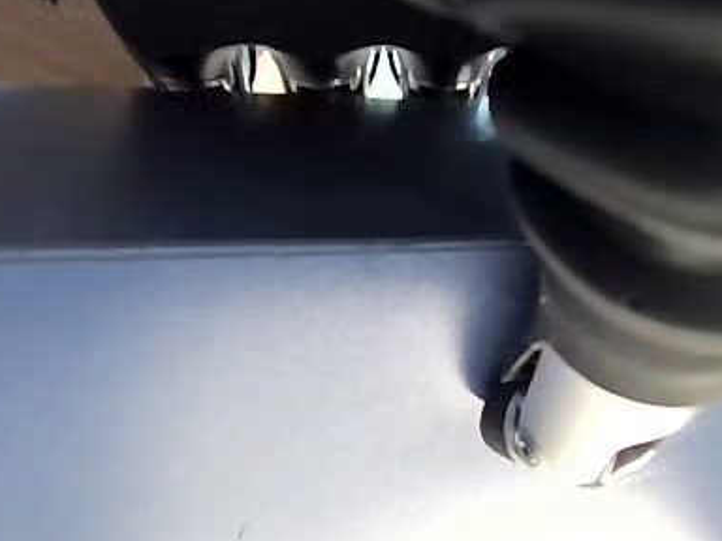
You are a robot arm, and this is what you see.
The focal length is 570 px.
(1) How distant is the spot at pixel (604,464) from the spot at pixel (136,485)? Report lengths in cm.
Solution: 7.3 cm.
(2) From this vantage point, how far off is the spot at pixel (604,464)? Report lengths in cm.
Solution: 8.3 cm.
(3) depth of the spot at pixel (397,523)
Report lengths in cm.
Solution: 11.6 cm.
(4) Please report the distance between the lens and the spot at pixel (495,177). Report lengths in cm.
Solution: 8.9 cm.
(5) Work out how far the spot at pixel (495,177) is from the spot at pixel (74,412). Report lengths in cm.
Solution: 6.8 cm.
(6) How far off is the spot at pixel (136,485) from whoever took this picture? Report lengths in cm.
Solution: 8.9 cm.
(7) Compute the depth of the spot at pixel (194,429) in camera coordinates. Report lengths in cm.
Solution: 8.3 cm.
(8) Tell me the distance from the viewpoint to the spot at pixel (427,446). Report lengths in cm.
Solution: 9.9 cm.
